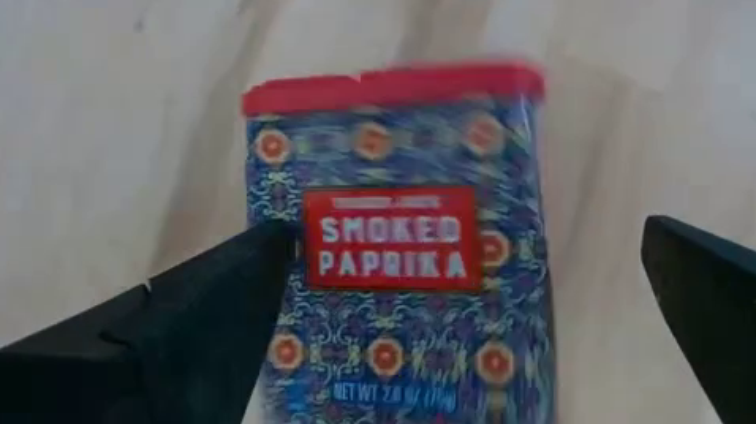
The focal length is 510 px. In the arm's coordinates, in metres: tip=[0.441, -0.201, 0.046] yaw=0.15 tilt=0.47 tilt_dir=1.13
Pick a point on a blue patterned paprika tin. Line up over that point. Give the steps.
Blue patterned paprika tin: pixel (397, 250)
Going straight down, the gripper lands at: (463, 235)
Error right in the picture ~ -0.014 m
Error up in the picture ~ -0.002 m
Picture right, in the arm's axes = (cos(yaw), sin(yaw)) = (cos(0.15), sin(0.15)) = (0.989, 0.149)
Picture up, in the arm's axes = (-sin(yaw), cos(yaw)) = (-0.149, 0.989)
Move = error right * picture right + error up * picture up = -0.014 * (0.989, 0.149) + (-0.002) * (-0.149, 0.989) = (-0.014, -0.004) m
New position = tip + move = (0.441, -0.201) + (-0.014, -0.004) = (0.427, -0.205) m
Length of the move = sqrt((-0.014)**2 + (-0.004)**2) = 0.015 m
Lined up before the move (within 0.02 m)? 0.015 < 0.02, so yes
